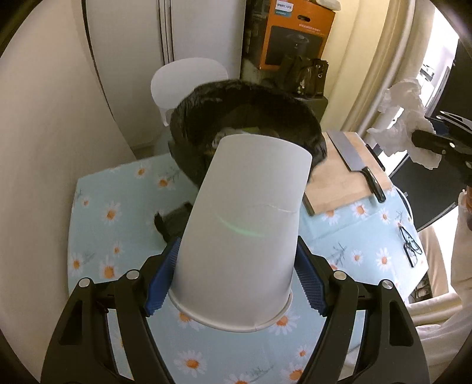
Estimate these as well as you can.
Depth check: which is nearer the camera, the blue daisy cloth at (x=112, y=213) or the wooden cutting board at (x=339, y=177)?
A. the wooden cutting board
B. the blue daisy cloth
B. the blue daisy cloth
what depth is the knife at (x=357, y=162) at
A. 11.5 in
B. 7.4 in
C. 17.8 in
C. 17.8 in
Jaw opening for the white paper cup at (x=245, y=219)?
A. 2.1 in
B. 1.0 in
A. 2.1 in
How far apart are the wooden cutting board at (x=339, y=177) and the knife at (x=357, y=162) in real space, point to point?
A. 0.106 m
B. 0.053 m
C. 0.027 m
A. 0.106 m
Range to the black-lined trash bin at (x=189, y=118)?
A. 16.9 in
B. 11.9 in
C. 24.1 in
B. 11.9 in
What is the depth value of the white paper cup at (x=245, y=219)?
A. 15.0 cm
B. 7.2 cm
B. 7.2 cm
